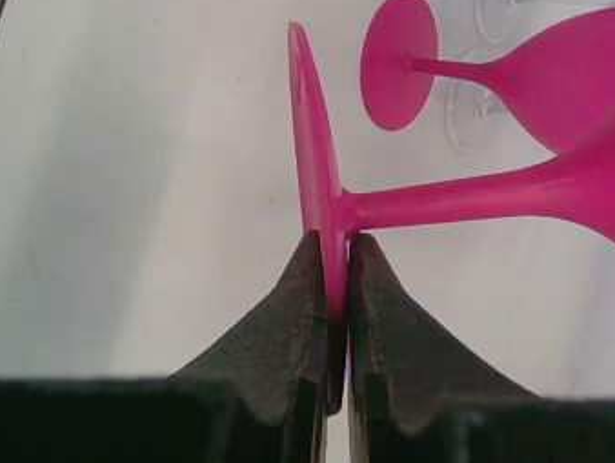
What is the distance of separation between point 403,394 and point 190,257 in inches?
8.90

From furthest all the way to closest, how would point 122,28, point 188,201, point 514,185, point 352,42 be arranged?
point 352,42 → point 188,201 → point 122,28 → point 514,185

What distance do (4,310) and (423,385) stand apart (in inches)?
7.53

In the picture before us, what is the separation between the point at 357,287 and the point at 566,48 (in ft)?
0.745

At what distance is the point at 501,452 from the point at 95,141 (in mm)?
227

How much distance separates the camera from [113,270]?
263mm

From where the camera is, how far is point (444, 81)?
42.0cm

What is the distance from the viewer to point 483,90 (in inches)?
18.20

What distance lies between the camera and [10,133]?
0.218 m

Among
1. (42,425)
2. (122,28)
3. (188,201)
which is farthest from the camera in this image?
(188,201)

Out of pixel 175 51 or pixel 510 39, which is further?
pixel 510 39

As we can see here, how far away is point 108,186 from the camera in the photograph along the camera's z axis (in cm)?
25.1

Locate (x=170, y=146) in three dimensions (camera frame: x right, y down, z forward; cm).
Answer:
(-5.1, -3.2, 26.8)

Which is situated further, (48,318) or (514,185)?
(48,318)

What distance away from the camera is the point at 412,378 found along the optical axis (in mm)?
78

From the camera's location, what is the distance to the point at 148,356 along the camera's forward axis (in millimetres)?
287

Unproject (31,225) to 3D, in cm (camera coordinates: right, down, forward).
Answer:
(-8.8, -0.2, 23.2)

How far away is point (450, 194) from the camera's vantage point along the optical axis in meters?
0.141

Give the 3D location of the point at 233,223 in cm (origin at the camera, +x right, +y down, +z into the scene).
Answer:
(-3.1, -0.4, 30.6)

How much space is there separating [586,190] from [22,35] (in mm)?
167

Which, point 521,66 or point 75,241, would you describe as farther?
point 521,66

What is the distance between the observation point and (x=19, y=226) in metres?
0.229

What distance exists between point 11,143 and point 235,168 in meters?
0.100
